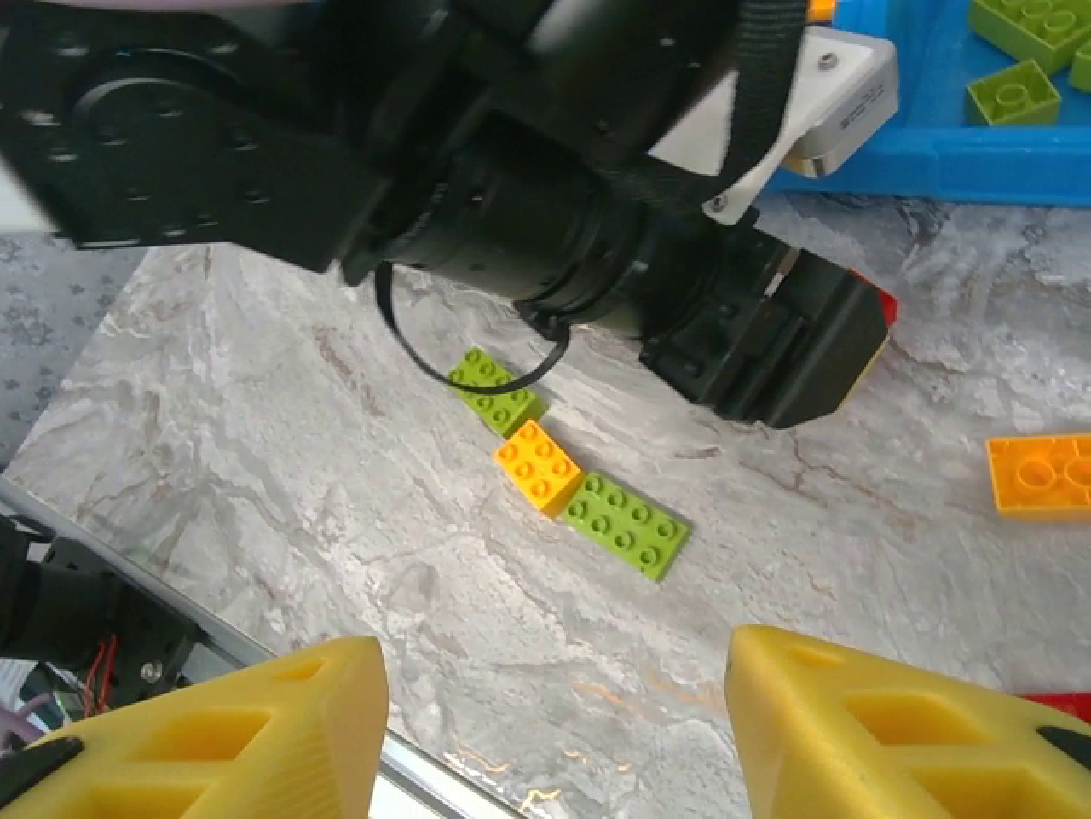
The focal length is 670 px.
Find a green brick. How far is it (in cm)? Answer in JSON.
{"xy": [604, 511], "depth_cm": 35.2}
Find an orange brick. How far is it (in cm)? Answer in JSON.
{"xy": [548, 476], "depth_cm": 36.3}
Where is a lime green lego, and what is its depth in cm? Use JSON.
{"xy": [1016, 94], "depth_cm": 34.2}
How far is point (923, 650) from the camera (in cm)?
27.8
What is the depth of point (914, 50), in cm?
37.9
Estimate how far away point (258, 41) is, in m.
0.120
